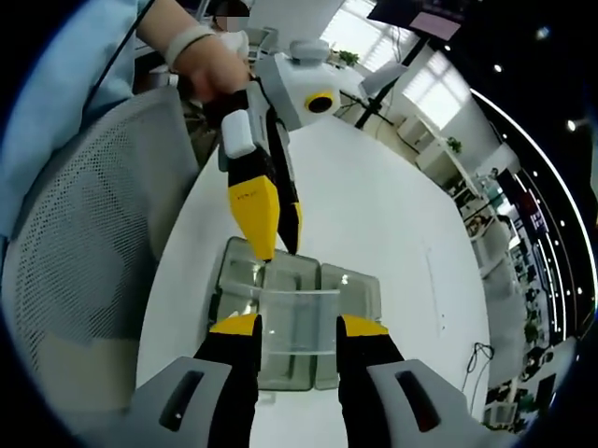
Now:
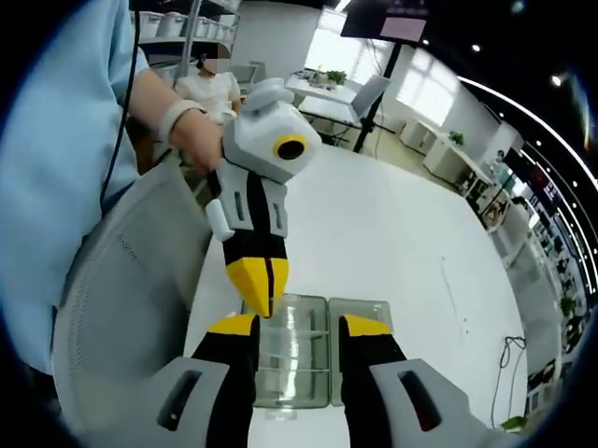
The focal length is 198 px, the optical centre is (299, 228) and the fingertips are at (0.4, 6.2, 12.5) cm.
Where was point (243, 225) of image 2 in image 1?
[264, 145]
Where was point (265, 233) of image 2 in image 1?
[280, 166]
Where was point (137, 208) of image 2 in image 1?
[124, 129]
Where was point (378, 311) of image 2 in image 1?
[368, 285]
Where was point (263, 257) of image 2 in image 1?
[276, 188]
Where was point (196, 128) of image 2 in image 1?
[216, 51]
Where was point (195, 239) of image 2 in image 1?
[178, 181]
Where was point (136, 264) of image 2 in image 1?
[107, 196]
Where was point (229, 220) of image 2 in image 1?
[254, 133]
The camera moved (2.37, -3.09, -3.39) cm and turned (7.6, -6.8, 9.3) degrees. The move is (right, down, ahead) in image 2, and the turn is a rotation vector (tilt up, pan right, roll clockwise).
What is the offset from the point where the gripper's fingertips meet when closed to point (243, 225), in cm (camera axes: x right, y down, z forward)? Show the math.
Same point in image 1: (264, 145)
Lens distortion: too large to triangulate
Depth by eye ≈ 14.4 cm
Right of the camera = (x - centre x) · depth / focal length = (243 - 299) · 14.4 / 198 = -4.1 cm
Down from the camera = (y - centre y) · depth / focal length = (225 - 228) · 14.4 / 198 = -0.2 cm
From the fingertips = (right, down, depth) - fingertips = (-4.1, -0.2, 14.4) - (0.4, 6.2, 12.5) = (-4.5, -6.4, 1.9) cm
Between the fingers? no
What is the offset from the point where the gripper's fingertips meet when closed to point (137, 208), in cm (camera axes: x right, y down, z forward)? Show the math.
Same point in image 1: (124, 129)
Lens distortion: too large to triangulate
Depth by eye ≈ 19.4 cm
Right of the camera ≈ -21.2 cm
Down from the camera ≈ -2.6 cm
From the fingertips = (right, down, depth) - fingertips = (-21.2, -2.6, 19.4) - (0.4, 6.2, 12.5) = (-21.6, -8.8, 6.9) cm
Between the fingers? no
